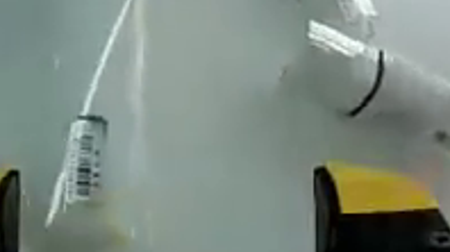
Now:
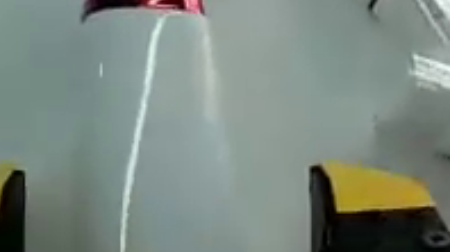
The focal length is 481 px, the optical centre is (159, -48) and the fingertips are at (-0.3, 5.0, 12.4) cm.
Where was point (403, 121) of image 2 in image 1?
[299, 77]
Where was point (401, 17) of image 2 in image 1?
out of view
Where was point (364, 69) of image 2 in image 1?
[280, 38]
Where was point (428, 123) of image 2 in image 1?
[318, 80]
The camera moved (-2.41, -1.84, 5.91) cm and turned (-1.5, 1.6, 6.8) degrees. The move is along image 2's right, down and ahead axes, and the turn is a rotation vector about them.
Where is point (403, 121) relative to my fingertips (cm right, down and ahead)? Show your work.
Same point in image 1: (299, 77)
Lens distortion: too large to triangulate
Depth by eye ≈ 14.9 cm
Right of the camera ≈ 8.8 cm
Down from the camera ≈ 6.1 cm
Offset = (right, down, depth) - fingertips = (8.8, 6.1, 14.9) - (-0.3, 5.0, 12.4) = (9.1, 1.1, 2.5) cm
Between the fingers? no
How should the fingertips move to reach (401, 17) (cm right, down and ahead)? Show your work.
Same point in image 1: out of view, so can't triangulate
Depth by eye ≈ 17.7 cm
Right of the camera ≈ 9.8 cm
Down from the camera ≈ 2.6 cm
Offset = (right, down, depth) - fingertips = (9.8, 2.6, 17.7) - (-0.3, 5.0, 12.4) = (10.1, -2.4, 5.3) cm
Between the fingers? no
